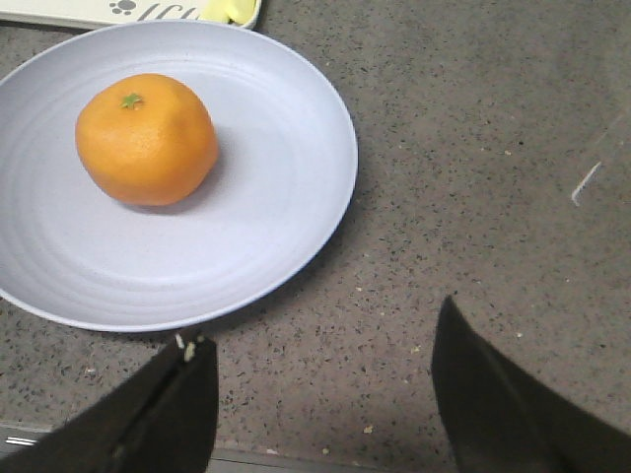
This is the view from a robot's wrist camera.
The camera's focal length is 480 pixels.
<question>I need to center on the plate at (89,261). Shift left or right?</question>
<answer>Left</answer>
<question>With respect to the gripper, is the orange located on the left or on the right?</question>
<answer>Left</answer>
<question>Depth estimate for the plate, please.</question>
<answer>27.2 cm</answer>
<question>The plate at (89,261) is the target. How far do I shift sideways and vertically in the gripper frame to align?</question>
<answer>Left: 12.8 cm, then down: 4.4 cm</answer>
